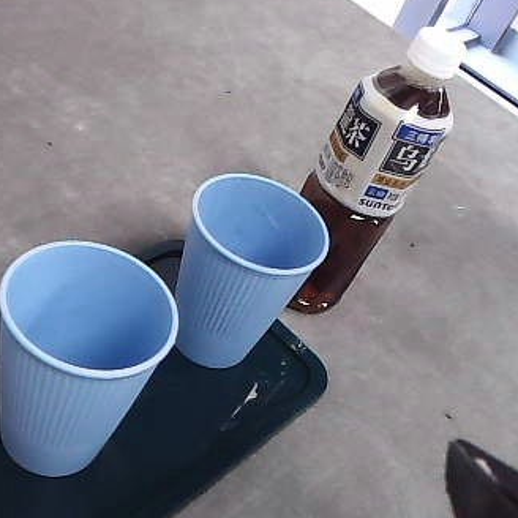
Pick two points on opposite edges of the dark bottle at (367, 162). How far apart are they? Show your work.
Real size ≈ 6.2 cm
Edge pixels: (327, 140), (411, 187)
Apparent size = √((411 - 327)² + (187 - 140)²) = 96 px
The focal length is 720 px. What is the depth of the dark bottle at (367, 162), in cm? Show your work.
Distance = focal length × real size / apparent size = 720 × 6.2 / 96 = 46.5 cm
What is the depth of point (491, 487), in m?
0.10
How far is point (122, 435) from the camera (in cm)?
41.9
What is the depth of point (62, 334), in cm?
38.9
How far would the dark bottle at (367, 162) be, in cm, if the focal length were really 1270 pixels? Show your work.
Distance = focal length × real size / apparent size = 1270 × 6.2 / 96 = 82.0 cm
